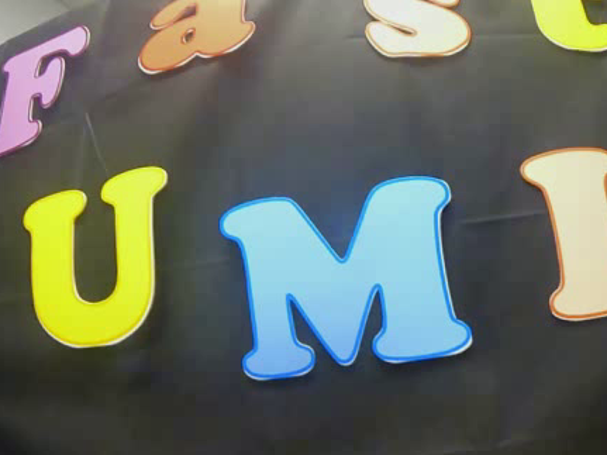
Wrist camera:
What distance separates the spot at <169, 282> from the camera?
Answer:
0.708 meters.
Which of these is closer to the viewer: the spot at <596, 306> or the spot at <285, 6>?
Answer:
The spot at <596, 306>.
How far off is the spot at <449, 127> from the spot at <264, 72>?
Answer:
0.338 meters.
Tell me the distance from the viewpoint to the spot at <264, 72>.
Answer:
0.761 meters.
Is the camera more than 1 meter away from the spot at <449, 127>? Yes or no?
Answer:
No.
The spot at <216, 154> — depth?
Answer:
0.739 meters.
